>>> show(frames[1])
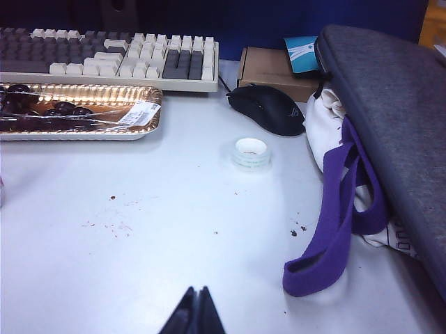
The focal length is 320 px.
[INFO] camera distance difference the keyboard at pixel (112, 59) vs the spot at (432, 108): 7 in
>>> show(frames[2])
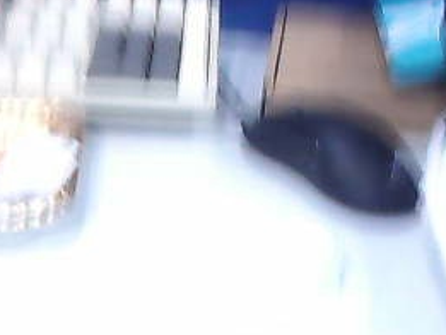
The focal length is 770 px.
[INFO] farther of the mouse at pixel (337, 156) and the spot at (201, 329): the mouse at pixel (337, 156)
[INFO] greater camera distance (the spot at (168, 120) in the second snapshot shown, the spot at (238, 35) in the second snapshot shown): the spot at (238, 35) in the second snapshot shown
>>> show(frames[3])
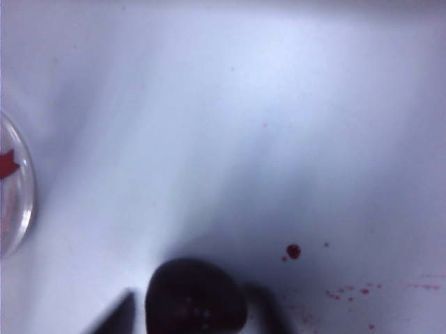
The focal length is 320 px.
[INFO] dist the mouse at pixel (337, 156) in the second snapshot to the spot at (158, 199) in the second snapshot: 4 in
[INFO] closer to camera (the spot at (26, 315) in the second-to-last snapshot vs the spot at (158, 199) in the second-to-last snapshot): the spot at (26, 315) in the second-to-last snapshot
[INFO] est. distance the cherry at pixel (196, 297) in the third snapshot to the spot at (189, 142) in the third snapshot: 2 in
